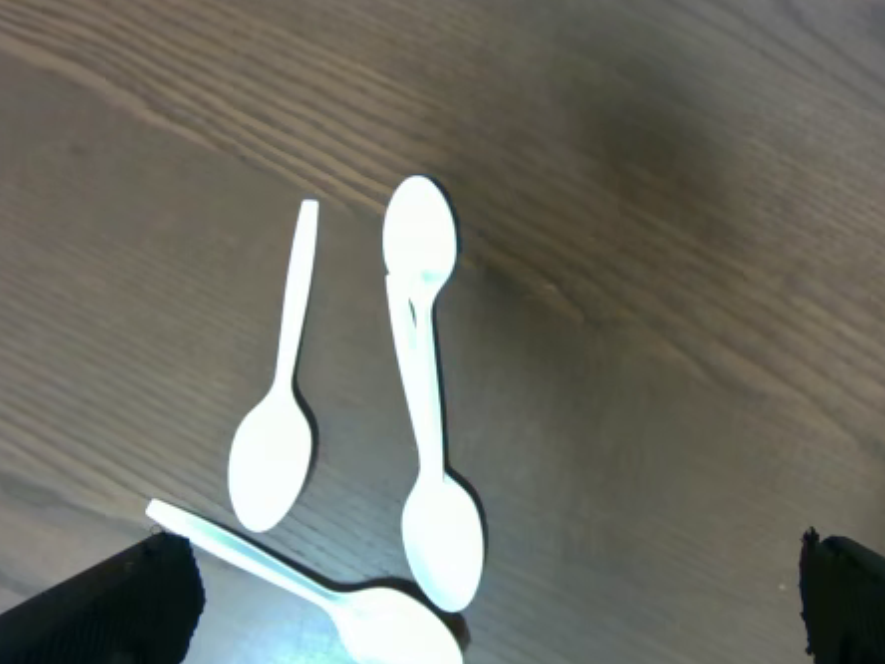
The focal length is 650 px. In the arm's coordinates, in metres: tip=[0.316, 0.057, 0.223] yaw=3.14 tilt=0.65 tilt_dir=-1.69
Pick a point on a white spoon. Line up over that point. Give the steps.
White spoon: at (401, 643)
Spot straight below the gripper: (450, 499)
Error right in the image: about -0.022 m
Error up in the image: about -0.067 m
Image right, in the arm's axes = (cos(yaw), sin(yaw)) = (cos(3.14), sin(3.14)) = (-1.000, 0.002)
Image up, in the arm's axes = (-sin(yaw), cos(yaw)) = (-0.002, -1.000)
Move = error right * image right + error up * image up = -0.022 * (-1.000, 0.002) + (-0.067) * (-0.002, -1.000) = (0.022, 0.067) m
Target = tip + move = (0.316, 0.057) + (0.022, 0.067) = (0.338, 0.124) m
Length of the move = sqrt(0.022^2 + 0.067^2) = 0.071 m
Lined up before the move (within 0.02 m)? 0.071 >= 0.02, so no
